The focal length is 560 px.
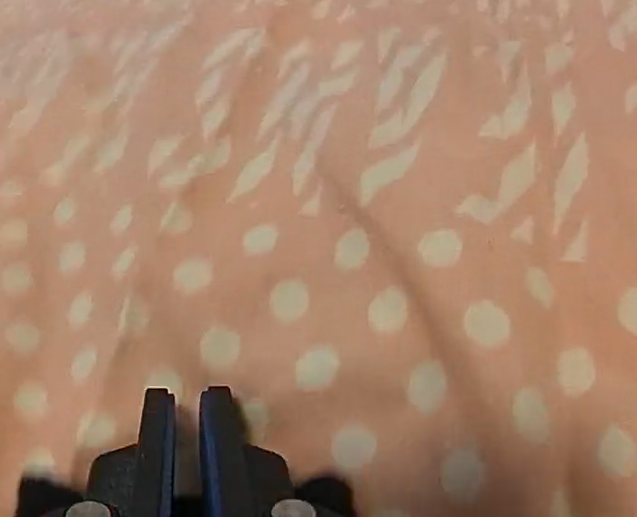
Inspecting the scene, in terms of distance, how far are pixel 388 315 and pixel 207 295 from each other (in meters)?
0.04

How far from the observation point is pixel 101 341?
124mm

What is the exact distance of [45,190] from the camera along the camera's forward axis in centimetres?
15.9

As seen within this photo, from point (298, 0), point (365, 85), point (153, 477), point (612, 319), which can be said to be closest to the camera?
point (153, 477)

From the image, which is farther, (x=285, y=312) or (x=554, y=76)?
(x=554, y=76)

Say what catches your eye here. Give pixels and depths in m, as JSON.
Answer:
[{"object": "pants", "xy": [340, 489], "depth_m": 0.095}]

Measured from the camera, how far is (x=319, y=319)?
114mm

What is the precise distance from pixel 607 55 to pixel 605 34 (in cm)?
1.2

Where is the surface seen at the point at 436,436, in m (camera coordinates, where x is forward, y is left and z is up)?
(0.096, -0.022, -0.031)

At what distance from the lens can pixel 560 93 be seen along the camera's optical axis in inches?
5.54

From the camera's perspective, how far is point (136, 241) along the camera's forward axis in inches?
5.46

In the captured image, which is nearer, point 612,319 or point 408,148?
point 612,319

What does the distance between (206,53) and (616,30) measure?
0.459 ft

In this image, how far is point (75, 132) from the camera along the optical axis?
170 millimetres

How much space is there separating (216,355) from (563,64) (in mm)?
127

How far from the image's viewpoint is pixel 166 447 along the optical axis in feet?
0.30

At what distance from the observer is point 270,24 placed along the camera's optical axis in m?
0.18

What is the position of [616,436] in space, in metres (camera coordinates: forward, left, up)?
(0.090, -0.057, -0.032)
